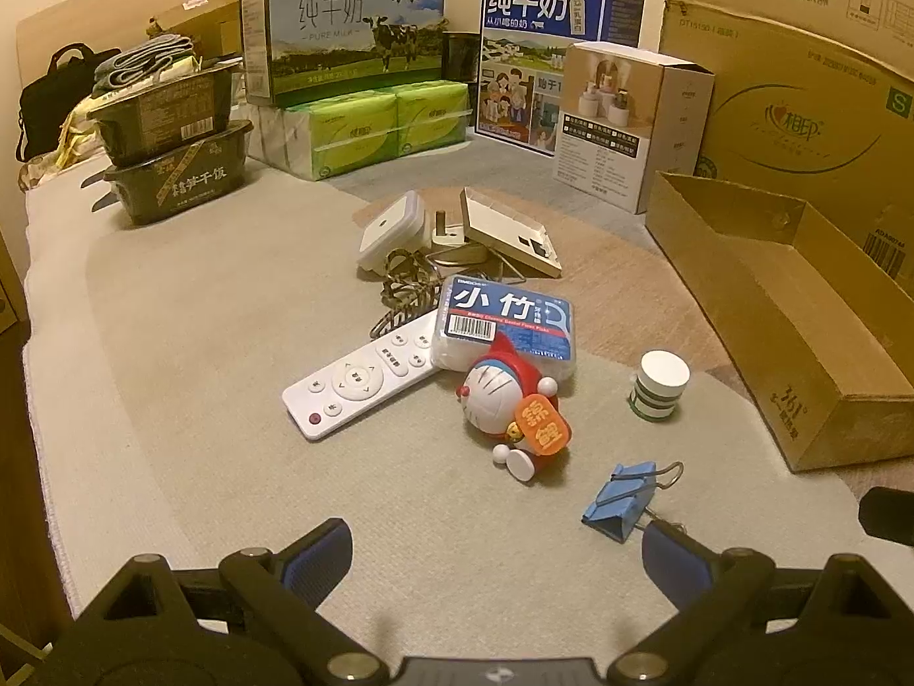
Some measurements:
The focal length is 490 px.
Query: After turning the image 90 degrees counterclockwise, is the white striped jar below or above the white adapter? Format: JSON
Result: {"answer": "above"}
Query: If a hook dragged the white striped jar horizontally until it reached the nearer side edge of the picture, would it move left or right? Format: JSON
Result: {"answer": "right"}
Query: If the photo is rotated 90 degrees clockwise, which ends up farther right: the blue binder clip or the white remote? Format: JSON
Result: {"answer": "the white remote"}
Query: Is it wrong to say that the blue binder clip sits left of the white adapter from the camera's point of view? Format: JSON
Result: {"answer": "yes"}
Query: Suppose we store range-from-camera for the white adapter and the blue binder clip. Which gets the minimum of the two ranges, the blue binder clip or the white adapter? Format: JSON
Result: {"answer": "the blue binder clip"}
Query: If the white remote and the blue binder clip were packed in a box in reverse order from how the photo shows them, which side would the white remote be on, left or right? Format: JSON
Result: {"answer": "right"}
